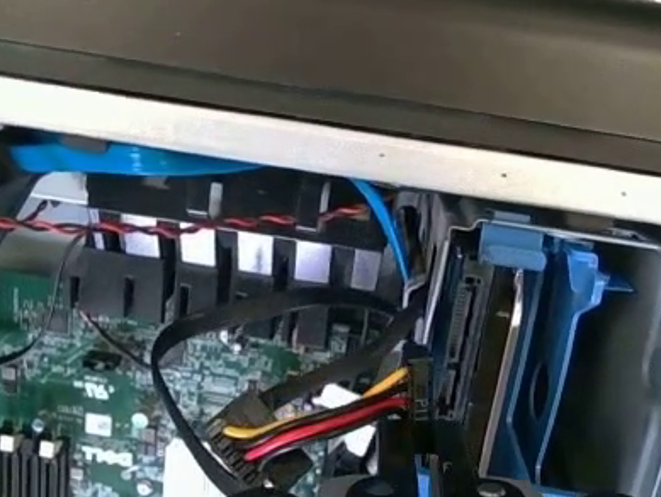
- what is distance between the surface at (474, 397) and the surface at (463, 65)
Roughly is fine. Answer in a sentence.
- That's roughly 0.09 m.
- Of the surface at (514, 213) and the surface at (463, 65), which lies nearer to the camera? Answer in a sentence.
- It's the surface at (463, 65).
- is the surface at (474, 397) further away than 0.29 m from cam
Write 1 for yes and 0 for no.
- 0
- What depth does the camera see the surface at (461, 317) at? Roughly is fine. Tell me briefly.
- 0.18 m from the camera.
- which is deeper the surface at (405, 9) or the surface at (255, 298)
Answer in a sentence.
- The surface at (255, 298) is further away.
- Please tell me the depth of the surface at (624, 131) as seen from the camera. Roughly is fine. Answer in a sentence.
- Its depth is about 0.15 m.
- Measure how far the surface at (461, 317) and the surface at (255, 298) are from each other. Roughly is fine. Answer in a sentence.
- It comes to 0.09 m.
